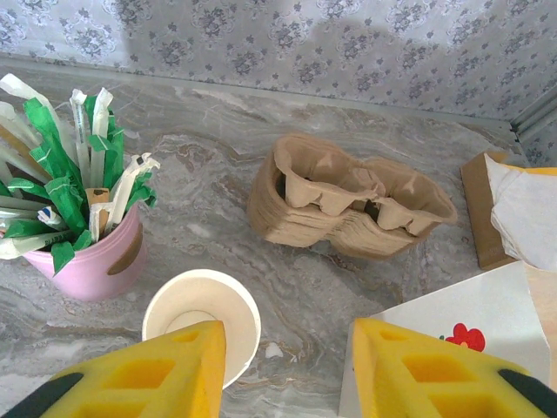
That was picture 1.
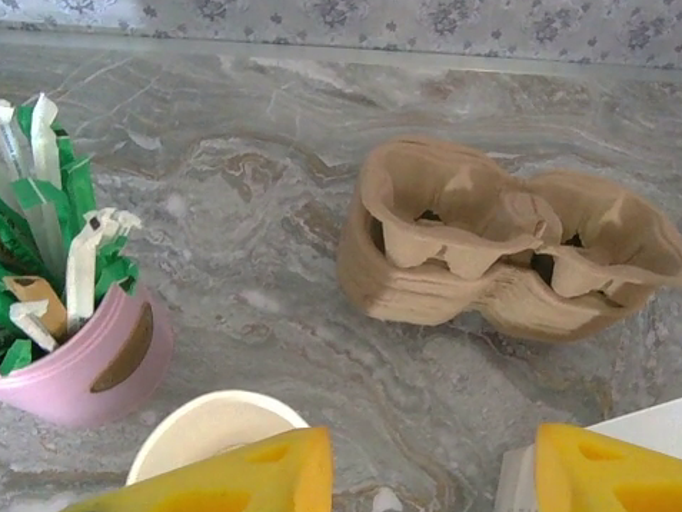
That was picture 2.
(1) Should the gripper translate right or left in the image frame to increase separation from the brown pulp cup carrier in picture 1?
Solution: Left
